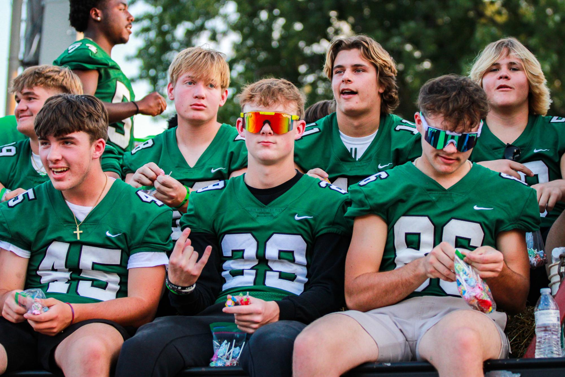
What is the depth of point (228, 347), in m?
3.148
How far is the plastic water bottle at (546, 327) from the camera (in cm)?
297.5
